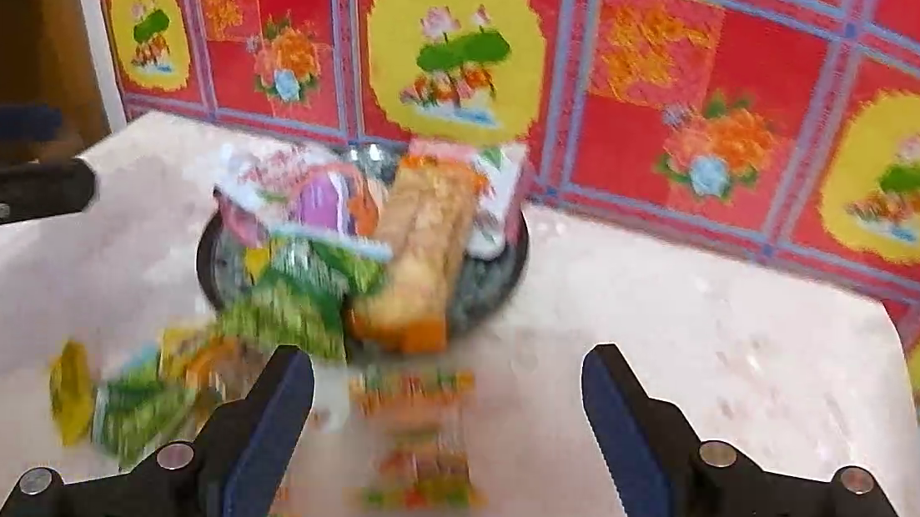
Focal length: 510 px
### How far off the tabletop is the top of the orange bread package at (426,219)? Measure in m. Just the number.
0.051

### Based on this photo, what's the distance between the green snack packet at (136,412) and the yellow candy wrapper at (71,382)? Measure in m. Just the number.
0.058

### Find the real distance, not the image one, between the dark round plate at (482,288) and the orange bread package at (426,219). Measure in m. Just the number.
0.046

